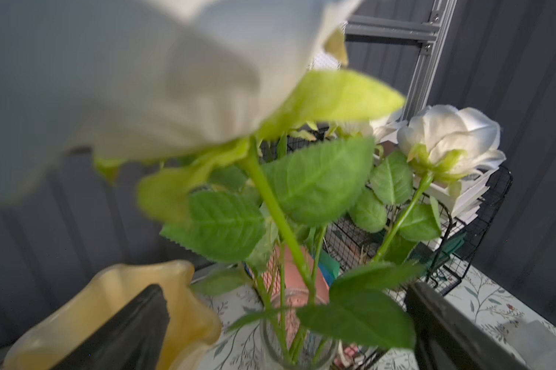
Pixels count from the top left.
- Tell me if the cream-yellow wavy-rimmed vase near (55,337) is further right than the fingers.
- Nope
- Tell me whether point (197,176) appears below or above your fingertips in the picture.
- Above
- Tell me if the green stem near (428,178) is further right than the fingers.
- Yep
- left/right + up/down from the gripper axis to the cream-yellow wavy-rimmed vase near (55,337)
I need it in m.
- 0.19 metres left, then 0.13 metres down
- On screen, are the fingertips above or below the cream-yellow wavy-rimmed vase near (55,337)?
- Above
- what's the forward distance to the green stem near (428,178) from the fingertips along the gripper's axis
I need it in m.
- 0.11 metres
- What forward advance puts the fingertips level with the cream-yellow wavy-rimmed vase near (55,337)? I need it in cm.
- 6 centimetres
